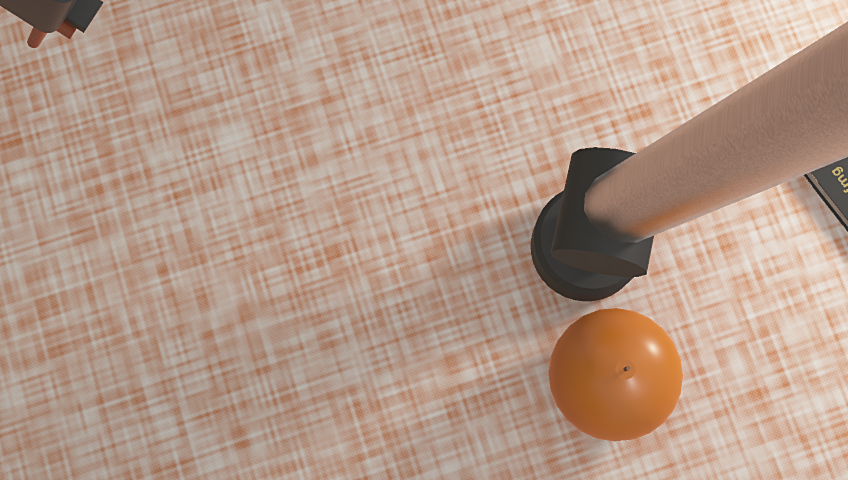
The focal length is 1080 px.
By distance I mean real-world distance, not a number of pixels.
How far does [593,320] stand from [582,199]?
92 mm

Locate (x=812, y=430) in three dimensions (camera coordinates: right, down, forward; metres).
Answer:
(0.257, 0.126, 0.713)

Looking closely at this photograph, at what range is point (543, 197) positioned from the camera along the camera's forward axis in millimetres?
747

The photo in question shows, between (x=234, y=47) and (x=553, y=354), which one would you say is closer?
(x=553, y=354)

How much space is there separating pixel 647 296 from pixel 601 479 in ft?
0.414

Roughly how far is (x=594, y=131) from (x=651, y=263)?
3.96 inches

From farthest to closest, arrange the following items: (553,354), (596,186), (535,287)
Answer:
(535,287) > (553,354) > (596,186)

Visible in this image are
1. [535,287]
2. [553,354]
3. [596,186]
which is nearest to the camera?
[596,186]

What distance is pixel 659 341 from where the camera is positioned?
2.162 feet

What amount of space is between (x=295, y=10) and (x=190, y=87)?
3.68 inches

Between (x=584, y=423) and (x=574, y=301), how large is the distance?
3.93 inches

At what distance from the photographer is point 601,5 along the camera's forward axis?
77.5cm

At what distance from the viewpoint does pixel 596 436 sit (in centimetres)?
67.0

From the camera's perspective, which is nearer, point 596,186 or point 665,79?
point 596,186

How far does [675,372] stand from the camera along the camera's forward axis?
658 millimetres

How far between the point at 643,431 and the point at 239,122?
346 millimetres

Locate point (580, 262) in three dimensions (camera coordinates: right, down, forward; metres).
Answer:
(0.092, 0.013, 0.637)

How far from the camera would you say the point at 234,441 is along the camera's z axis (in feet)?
2.351

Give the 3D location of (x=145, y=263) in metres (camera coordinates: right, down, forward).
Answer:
(-0.191, 0.016, 0.741)

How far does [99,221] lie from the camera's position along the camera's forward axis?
29.43 inches

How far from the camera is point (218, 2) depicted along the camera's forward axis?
0.779 meters

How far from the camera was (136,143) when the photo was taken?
0.759m
